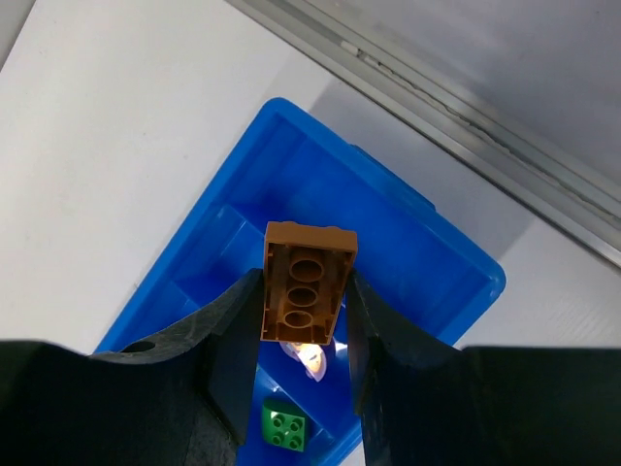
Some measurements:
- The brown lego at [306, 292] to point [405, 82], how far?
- About 26.5 centimeters
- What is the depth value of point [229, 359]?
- About 9.0 centimeters
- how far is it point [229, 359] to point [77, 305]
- About 41.4 centimeters
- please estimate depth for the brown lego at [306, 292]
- About 15.5 centimeters
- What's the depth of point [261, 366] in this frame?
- About 29.7 centimeters
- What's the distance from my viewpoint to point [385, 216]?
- About 32.5 centimeters
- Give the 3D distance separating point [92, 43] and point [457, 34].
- About 37.2 centimeters
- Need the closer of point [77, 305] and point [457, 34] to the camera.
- Point [457, 34]
